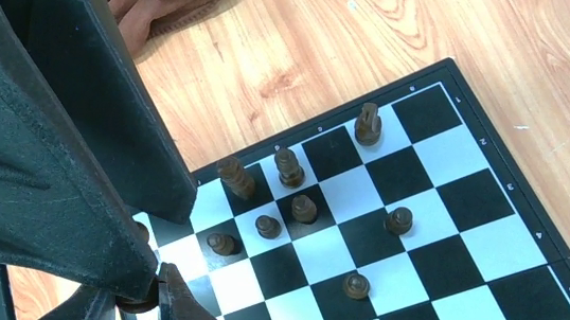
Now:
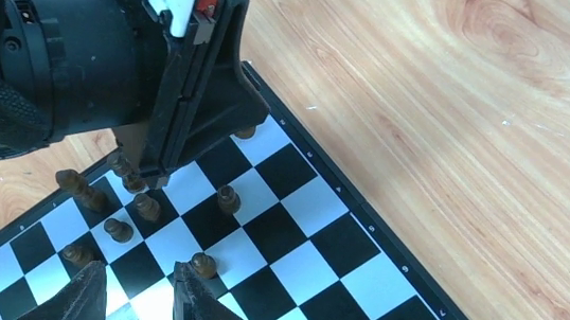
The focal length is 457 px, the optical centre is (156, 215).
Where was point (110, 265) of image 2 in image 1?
[250, 259]
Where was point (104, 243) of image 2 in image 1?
[247, 235]
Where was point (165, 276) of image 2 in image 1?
[308, 284]
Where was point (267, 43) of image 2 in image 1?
[480, 37]
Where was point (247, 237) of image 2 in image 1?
[410, 265]
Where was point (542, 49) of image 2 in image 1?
out of view
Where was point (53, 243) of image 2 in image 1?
[193, 223]
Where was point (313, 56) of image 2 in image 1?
[539, 63]
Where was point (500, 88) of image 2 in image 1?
out of view
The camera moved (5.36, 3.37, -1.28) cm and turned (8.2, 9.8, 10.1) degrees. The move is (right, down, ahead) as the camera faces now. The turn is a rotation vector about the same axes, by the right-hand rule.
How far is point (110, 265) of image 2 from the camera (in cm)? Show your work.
Match in image 1: (250, 259)
Lens distortion: small
Corrected for the turn = (250, 259) rotated by (-8.2, -9.8, -10.1) degrees = (184, 314)
Shift in x = 184 - 110 = 74 px
Pixels from centre = 184 - 156 = 28 px
Depth = (focal length * move right - pixels from centre * move ahead) / shift = (457 * 5.36 - 28 * (-1.28)) / 74 = (2449.52 - (-35.84)) / 74 = 2485.36 / 74 = 33.6 cm
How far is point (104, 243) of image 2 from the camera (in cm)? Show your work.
Match in image 1: (247, 235)
Lens distortion: small
Corrected for the turn = (247, 235) rotated by (-8.2, -9.8, -10.1) degrees = (176, 291)
Shift in x = 176 - 104 = 72 px
Pixels from centre = 176 - 156 = 20 px
Depth = (focal length * move right - pixels from centre * move ahead) / shift = (457 * 5.36 - 20 * (-1.28)) / 72 = (2449.52 - (-25.6)) / 72 = 2475.12 / 72 = 34.4 cm
